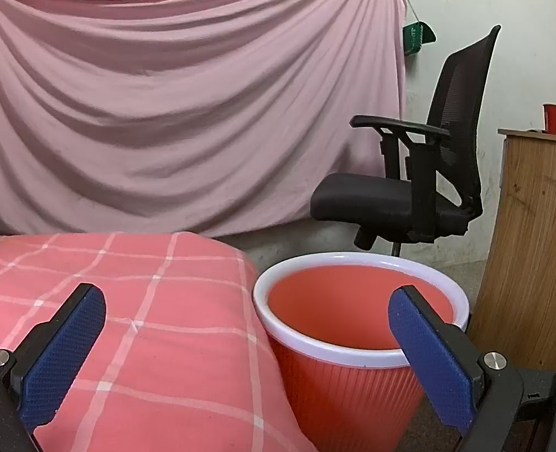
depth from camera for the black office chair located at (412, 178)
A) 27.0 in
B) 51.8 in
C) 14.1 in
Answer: A)
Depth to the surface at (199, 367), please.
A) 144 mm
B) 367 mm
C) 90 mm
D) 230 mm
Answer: D)
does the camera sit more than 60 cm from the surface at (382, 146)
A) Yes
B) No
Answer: A)
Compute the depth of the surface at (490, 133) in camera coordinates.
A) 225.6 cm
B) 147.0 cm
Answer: B)
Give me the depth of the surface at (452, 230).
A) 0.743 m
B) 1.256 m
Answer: A)
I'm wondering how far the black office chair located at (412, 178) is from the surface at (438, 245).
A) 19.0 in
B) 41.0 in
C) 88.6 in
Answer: B)
